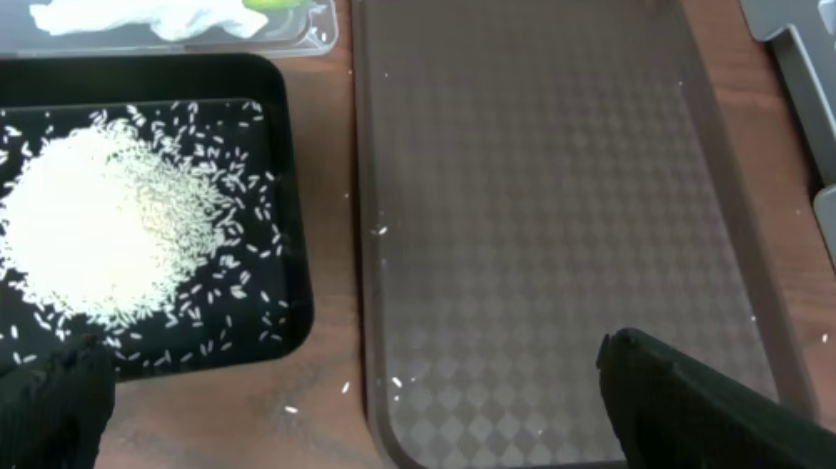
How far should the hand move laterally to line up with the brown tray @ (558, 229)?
Right: 0.144 metres
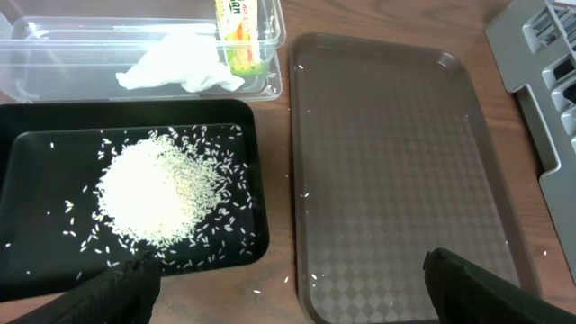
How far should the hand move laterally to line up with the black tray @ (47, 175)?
Left: 0.257 metres
